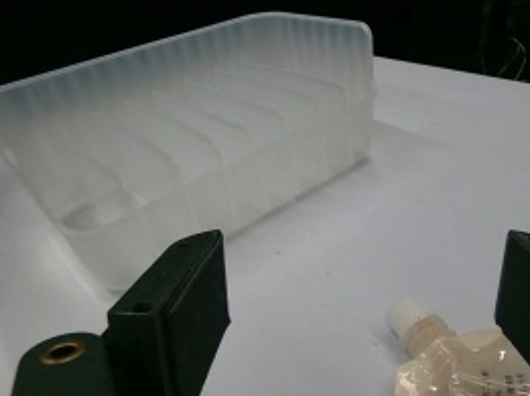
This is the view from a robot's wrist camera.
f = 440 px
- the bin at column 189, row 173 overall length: 253mm.
